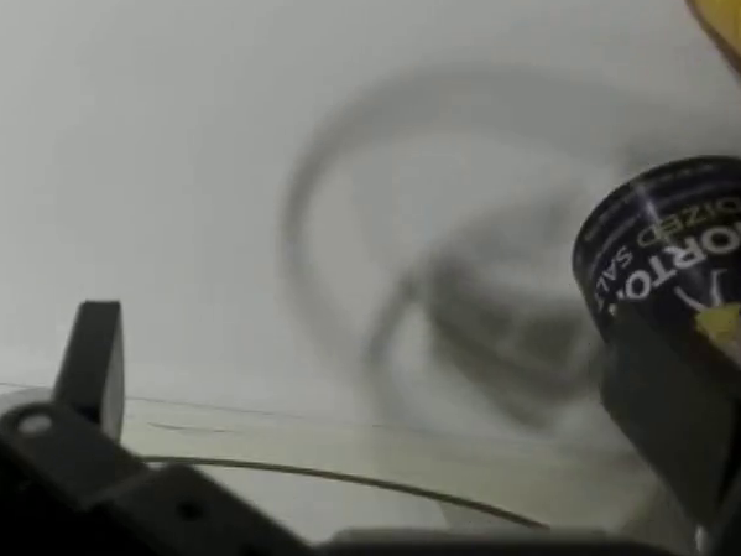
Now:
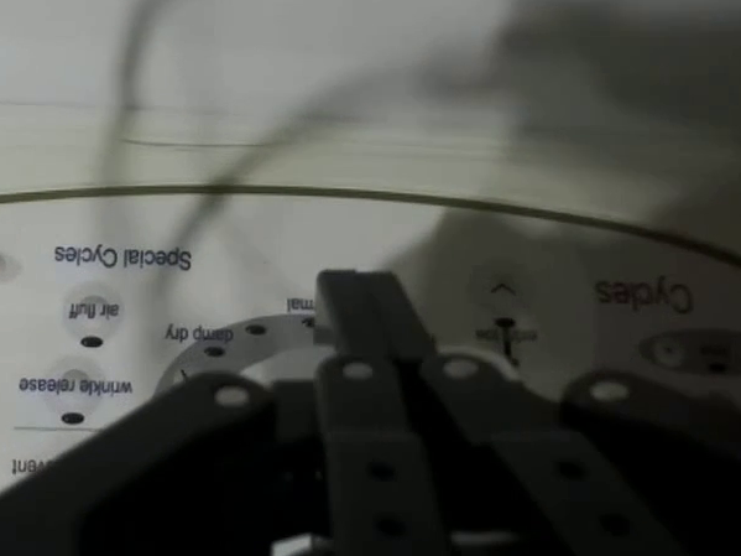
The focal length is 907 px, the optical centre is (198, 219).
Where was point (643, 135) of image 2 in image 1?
[502, 443]
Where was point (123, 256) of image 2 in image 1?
hidden
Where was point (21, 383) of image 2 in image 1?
out of view
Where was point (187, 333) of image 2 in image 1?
out of view
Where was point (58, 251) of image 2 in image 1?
hidden
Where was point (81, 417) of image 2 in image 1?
out of view
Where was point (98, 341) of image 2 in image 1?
out of view
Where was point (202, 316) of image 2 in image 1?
hidden
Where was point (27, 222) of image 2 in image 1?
hidden
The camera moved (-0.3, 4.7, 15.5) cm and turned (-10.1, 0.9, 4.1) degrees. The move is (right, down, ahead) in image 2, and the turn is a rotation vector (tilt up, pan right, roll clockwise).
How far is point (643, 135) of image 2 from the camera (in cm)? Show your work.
In image 1: (502, 443)
Lens distortion: small
Corrected for the turn = (502, 443) rotated by (10.1, -0.9, -4.1) degrees = (488, 257)
Shift in x = 488 - 643 = -155 px
Pixels from centre = 488 - 198 = 290 px
Depth = (focal length · move right - pixels from centre · move ahead) / shift = (907 · (-0.3) - 290 · 15.5) / (-155) = (-272.1 - 4495) / (-155) = -4767.1 / (-155) = 30.8 cm
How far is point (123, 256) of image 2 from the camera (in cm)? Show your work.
In image 1: hidden, so can't triangulate
Depth by eye ≈ 27.9 cm
